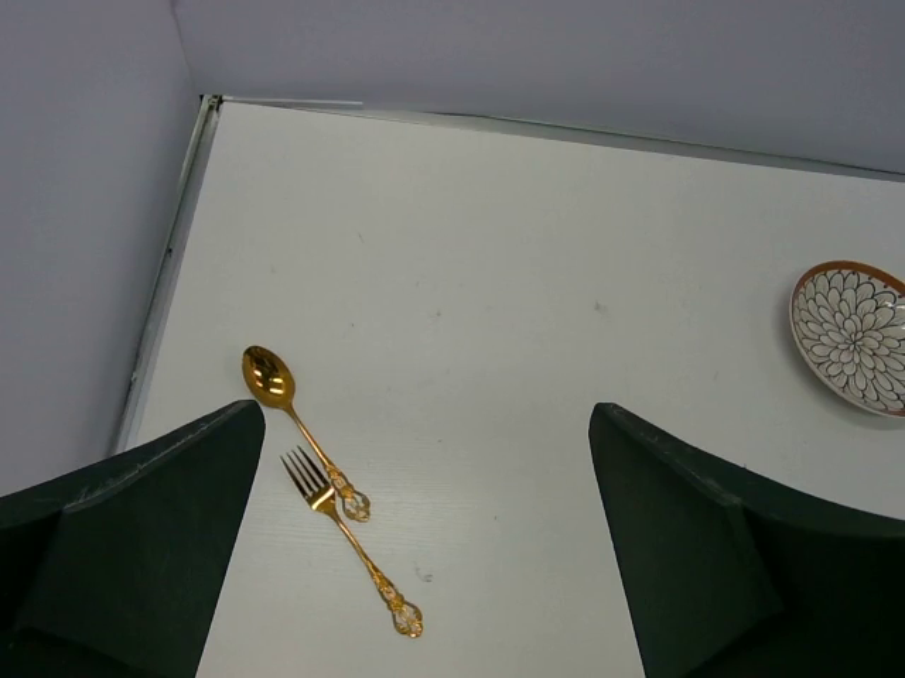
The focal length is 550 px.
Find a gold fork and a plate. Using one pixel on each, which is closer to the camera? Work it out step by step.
Gold fork: at (316, 488), depth: about 52.4 cm
Plate: at (846, 311), depth: about 68.2 cm
Comparison: 52.4 < 68.2
Closer: gold fork
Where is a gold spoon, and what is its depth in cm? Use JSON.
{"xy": [269, 380], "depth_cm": 54.0}
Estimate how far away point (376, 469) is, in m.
0.54
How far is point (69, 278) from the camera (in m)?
0.47
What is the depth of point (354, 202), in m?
0.66
